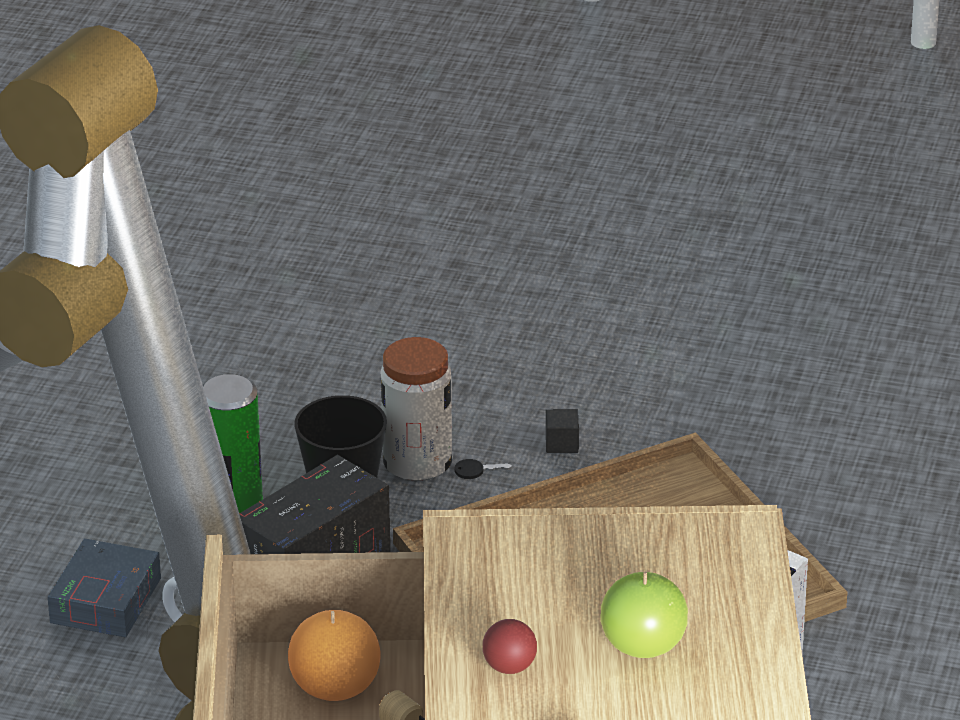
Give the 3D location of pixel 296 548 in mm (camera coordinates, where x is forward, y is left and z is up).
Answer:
(3232, 161, -165)

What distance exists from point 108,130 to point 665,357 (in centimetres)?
94.7

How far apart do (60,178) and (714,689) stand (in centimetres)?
63.1

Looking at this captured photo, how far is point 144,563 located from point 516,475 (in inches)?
14.74

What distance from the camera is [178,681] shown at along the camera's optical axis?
9.951 feet

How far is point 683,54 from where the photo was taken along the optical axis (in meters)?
4.067

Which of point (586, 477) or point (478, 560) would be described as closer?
point (478, 560)

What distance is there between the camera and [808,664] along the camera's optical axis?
3211 mm

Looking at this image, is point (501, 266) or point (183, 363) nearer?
point (183, 363)

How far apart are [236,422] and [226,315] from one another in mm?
358

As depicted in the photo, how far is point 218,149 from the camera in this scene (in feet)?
12.830

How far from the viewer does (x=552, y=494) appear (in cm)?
340.5

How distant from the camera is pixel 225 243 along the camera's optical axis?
12.343 feet

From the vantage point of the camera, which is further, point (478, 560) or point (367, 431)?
point (367, 431)

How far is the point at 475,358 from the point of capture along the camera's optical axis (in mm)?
3593

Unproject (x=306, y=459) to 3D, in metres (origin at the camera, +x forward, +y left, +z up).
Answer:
(3.374, 0.159, -0.091)

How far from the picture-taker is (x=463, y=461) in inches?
135.82
